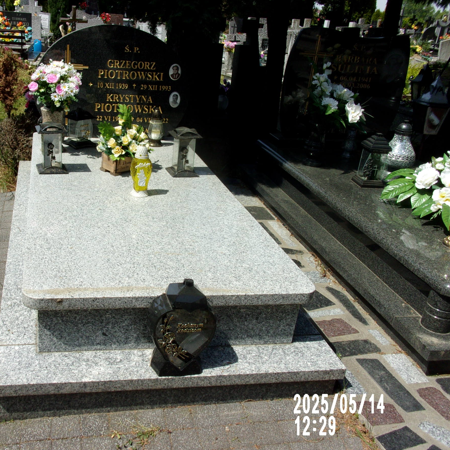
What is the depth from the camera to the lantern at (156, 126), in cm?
394.3
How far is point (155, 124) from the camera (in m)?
3.884
